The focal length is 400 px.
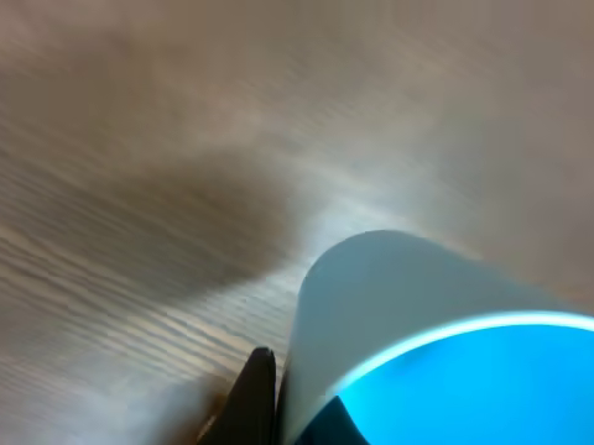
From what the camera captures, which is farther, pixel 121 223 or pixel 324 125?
pixel 324 125

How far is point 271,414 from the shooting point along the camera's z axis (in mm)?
71

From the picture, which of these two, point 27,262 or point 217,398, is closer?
point 27,262

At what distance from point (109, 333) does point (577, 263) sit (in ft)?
1.124

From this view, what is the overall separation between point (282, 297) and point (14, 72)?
21.1 cm

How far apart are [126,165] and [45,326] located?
110 mm

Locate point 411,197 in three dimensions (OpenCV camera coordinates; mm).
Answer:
(80, -18, 282)

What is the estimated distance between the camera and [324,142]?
268mm

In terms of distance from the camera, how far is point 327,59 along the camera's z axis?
265 mm

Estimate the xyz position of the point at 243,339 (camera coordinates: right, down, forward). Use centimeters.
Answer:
(-3.6, 7.7, 26.4)

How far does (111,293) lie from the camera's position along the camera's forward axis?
0.246 m

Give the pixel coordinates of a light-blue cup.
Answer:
(448, 334)

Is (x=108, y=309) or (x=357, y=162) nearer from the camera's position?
(x=108, y=309)

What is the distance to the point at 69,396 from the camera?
0.244 m

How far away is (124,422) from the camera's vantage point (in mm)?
252

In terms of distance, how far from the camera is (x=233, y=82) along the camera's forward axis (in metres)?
0.254

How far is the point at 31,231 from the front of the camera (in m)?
0.235

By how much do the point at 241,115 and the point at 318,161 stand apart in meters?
0.058
